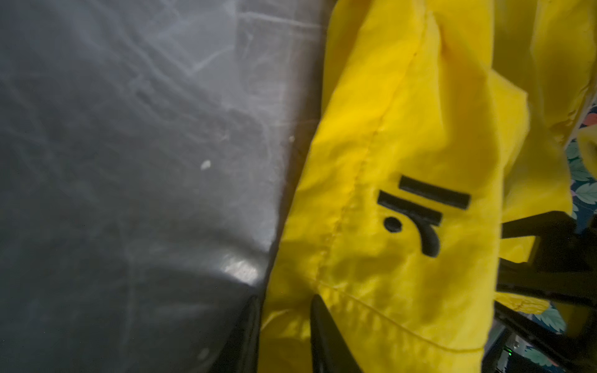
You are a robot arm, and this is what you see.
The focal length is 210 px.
Relative to the camera, the spot at 67,205 sits at a depth of 60 millimeters.
Between the spot at 330,257 and the spot at 67,205, the distance is 93 millimeters.
The depth of the spot at 330,257 exceeds that of the spot at 136,21 by 32 millimeters.
The straight-line distance between the spot at 521,128 and the tabletop at pixel 240,269 is 160 millimeters.
